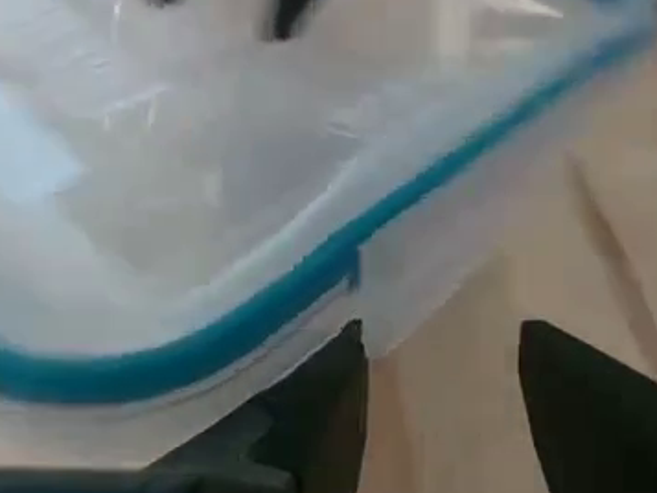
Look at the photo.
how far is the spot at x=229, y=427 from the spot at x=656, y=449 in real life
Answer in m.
Looks like 0.045 metres.

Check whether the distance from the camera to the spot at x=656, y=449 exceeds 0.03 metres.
Yes

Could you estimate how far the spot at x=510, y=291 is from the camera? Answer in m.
I'd say 0.183 metres.

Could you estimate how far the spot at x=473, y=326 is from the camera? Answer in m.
Close to 0.174 metres.

